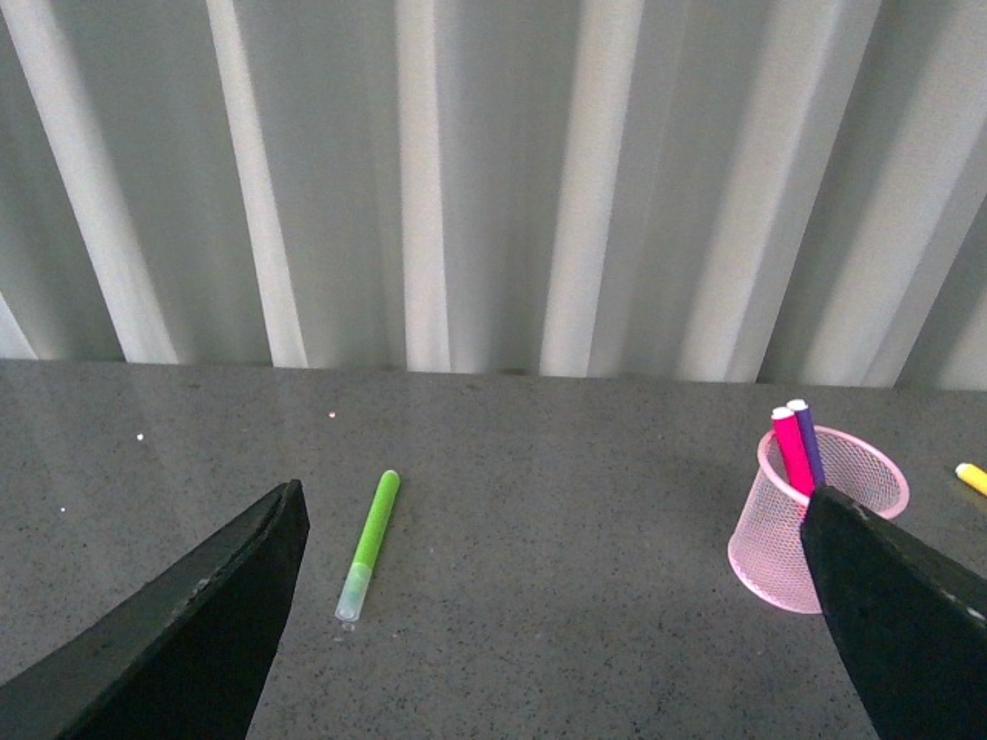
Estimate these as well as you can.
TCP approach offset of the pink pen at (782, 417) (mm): 252
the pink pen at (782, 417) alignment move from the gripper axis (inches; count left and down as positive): (-7.0, 5.9)
